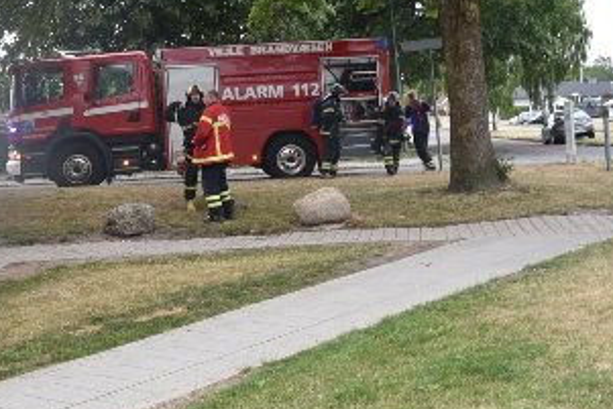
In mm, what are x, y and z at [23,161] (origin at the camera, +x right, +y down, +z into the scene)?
(-5397, -798, 22584)

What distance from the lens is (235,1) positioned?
3184 cm

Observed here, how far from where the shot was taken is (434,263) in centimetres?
1067

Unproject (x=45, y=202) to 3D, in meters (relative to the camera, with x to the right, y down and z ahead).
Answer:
(-3.82, -0.02, 17.42)

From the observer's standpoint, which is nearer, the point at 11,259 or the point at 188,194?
the point at 11,259

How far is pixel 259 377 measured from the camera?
673 cm

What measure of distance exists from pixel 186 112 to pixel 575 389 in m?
11.2

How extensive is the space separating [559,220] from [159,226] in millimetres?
4850

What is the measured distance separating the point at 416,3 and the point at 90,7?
9599 mm

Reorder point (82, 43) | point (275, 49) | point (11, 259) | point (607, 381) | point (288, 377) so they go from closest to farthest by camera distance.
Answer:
point (607, 381) < point (288, 377) < point (11, 259) < point (275, 49) < point (82, 43)

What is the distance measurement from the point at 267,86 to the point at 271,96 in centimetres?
22

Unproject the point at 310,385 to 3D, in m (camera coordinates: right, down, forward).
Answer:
(0.01, 0.91, 6.25)

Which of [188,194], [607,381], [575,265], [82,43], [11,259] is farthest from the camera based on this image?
[82,43]

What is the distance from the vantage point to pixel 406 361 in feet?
21.4

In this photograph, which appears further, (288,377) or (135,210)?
(135,210)

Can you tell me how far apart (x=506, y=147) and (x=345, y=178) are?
700 inches

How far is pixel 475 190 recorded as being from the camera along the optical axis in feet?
52.9

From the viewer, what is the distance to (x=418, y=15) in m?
35.3

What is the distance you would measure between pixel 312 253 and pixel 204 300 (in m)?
2.35

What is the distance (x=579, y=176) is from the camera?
18602 millimetres

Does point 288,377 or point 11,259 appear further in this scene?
point 11,259

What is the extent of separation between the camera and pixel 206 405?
615 cm

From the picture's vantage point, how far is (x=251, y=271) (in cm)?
1101
